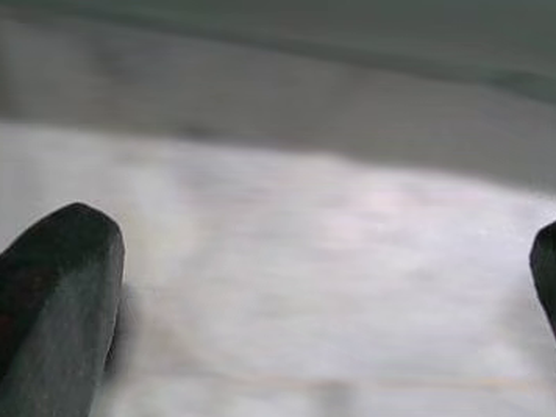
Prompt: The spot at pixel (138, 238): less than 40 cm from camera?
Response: No.

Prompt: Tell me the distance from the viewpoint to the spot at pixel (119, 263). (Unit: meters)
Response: Around 0.103 m.

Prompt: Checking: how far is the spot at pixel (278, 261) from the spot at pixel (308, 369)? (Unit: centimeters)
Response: Around 11.4 cm.

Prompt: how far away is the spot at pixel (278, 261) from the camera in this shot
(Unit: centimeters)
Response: Around 65.3 cm.

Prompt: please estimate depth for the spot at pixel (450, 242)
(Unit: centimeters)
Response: Around 65.4 cm.

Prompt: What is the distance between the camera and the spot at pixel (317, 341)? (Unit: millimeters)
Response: Around 647 mm.

